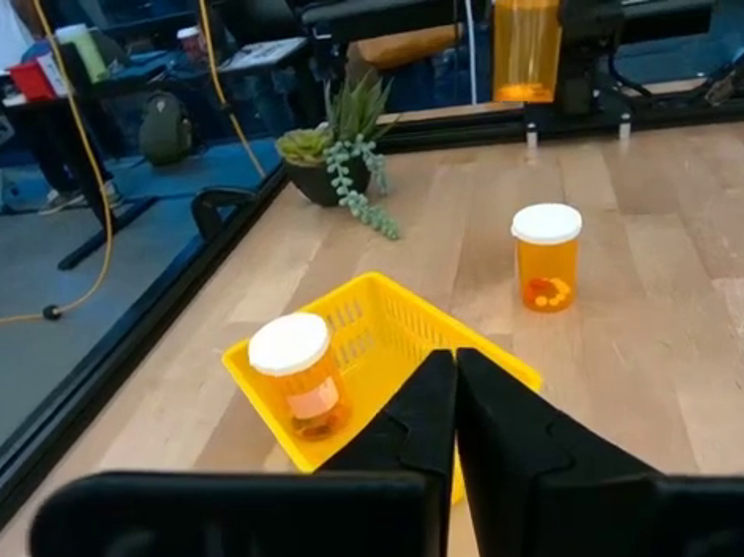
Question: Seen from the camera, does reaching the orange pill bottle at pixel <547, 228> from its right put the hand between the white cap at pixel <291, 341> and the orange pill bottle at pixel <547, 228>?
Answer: no

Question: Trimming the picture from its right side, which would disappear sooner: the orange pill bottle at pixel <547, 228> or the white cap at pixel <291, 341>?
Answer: the orange pill bottle

